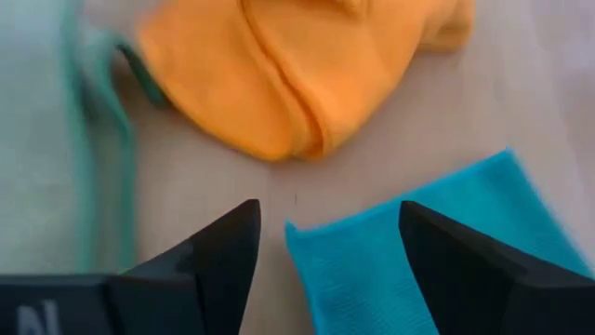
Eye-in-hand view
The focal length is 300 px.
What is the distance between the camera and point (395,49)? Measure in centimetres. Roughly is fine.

That's 16 cm.

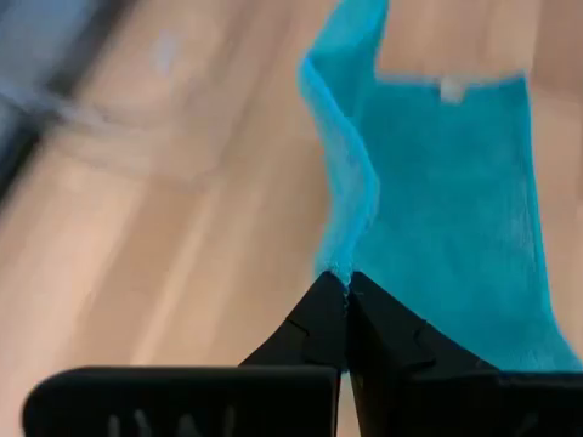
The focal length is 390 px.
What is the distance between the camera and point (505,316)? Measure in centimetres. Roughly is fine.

That's 26 cm.

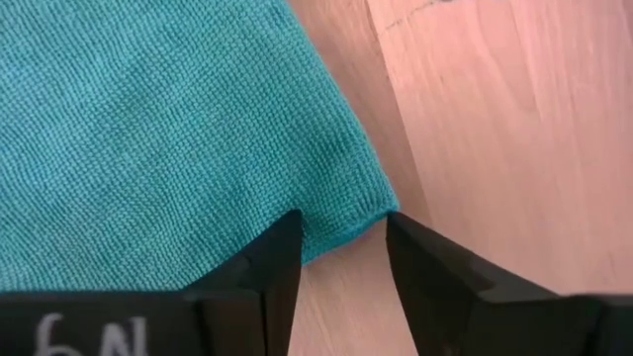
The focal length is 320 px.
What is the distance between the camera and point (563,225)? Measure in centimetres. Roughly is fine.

That's 11 cm.

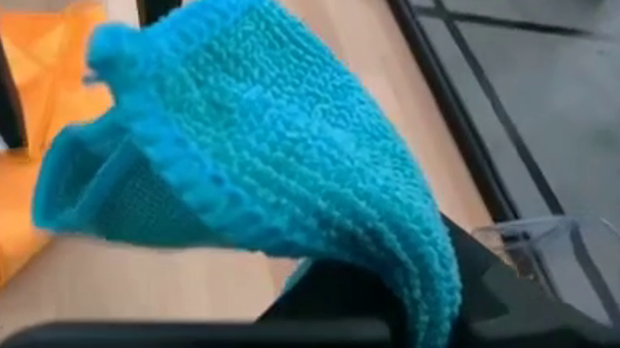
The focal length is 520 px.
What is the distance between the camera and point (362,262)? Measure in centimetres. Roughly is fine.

That's 7 cm.

